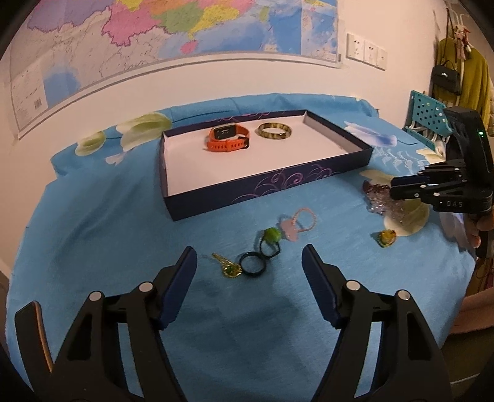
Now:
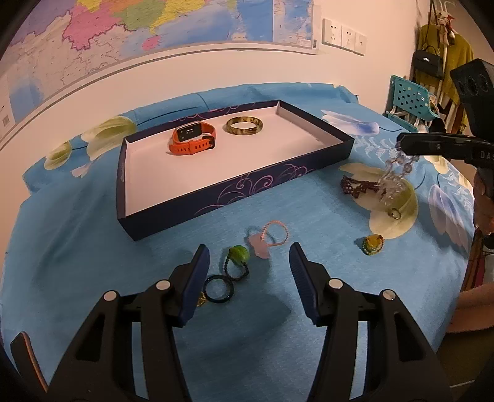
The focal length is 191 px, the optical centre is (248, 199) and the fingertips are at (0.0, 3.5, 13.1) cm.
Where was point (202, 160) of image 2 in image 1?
[237, 157]
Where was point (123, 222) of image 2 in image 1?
[167, 201]
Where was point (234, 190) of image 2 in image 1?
[269, 182]
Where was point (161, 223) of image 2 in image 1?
[202, 206]
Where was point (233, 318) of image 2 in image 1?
[264, 290]
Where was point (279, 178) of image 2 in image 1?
[307, 176]
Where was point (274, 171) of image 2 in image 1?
[304, 170]
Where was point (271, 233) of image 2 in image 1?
[300, 221]
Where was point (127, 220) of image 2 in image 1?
[171, 199]
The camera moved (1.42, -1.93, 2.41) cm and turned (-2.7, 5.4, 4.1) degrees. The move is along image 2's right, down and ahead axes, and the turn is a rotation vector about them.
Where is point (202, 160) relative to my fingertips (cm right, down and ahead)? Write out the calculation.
In image 1: (237, 157)
Lens distortion: too large to triangulate
Estimated depth ≈ 23.7 cm
Right of the camera ≈ -6.0 cm
Down from the camera ≈ -5.0 cm
From the fingertips = (right, down, depth) - fingertips = (-6.0, -5.0, 23.7) - (0.0, 3.5, 13.1) = (-6.0, -8.5, 10.6) cm
Between the fingers? no
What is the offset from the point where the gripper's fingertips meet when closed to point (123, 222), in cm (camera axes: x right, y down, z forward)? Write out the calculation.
In image 1: (167, 201)
Lens distortion: too large to triangulate
Estimated depth ≈ 13.1 cm
Right of the camera ≈ -10.2 cm
Down from the camera ≈ 1.9 cm
From the fingertips = (right, down, depth) - fingertips = (-10.2, 1.9, 13.1) - (0.0, 3.5, 13.1) = (-10.2, -1.6, 0.0) cm
Between the fingers? no
